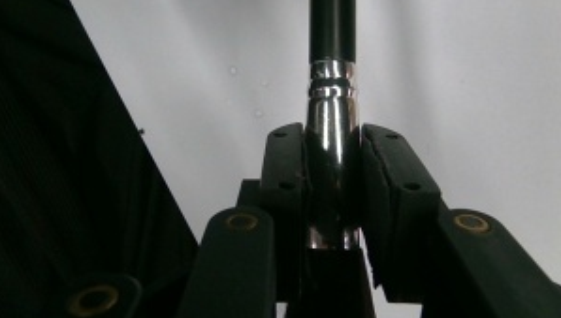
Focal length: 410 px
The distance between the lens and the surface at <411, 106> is 179 mm.
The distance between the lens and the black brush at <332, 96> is 92 mm.
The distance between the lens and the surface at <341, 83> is 92 mm.
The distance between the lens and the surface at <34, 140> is 257 mm.
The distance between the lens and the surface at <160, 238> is 271 mm.
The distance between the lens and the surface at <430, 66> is 174 mm.
